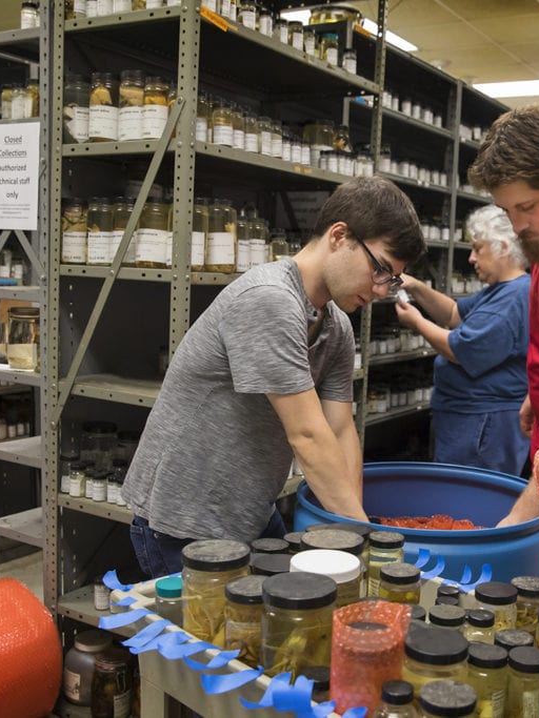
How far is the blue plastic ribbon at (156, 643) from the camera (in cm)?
97.7
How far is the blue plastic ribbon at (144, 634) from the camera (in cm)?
100.1
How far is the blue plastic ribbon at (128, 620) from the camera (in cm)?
102.9
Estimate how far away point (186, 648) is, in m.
0.939
